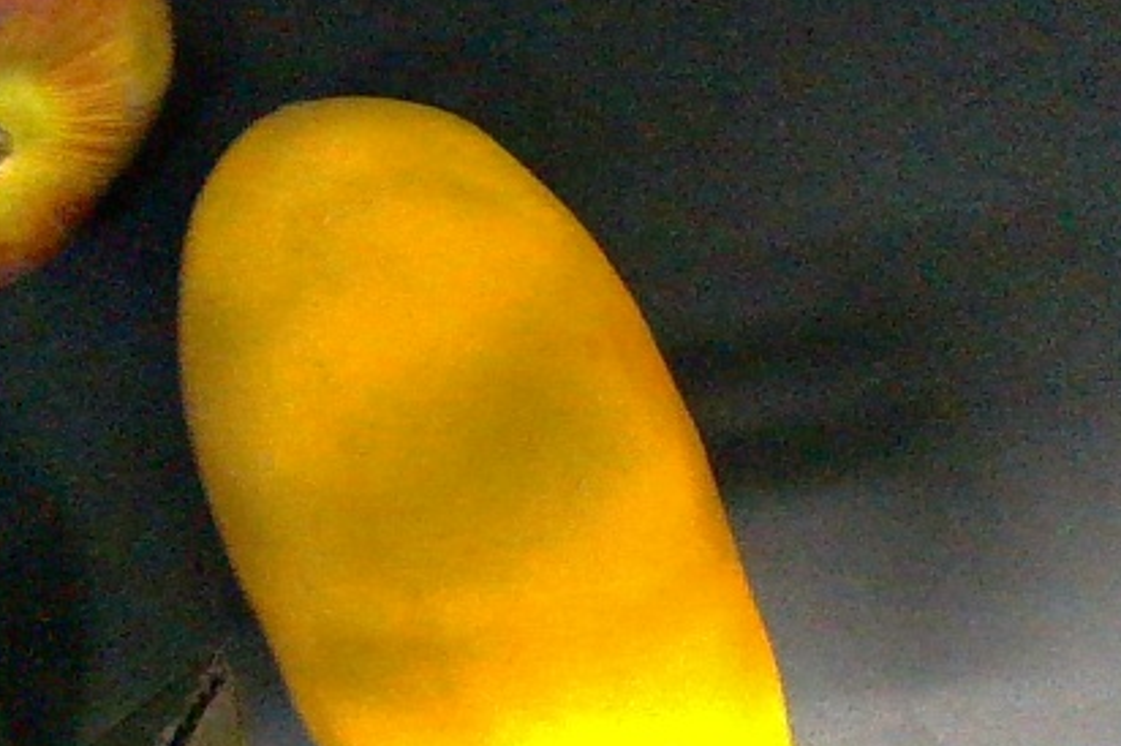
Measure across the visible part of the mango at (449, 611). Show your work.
Real size ≈ 5.2 cm
Edge pixels: (286, 685), (718, 491)
Apparent size = √((718 - 286)² + (685 - 491)²) = 474 px
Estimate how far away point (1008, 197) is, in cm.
15.3
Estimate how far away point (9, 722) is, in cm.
15.6
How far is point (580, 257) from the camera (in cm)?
12.3
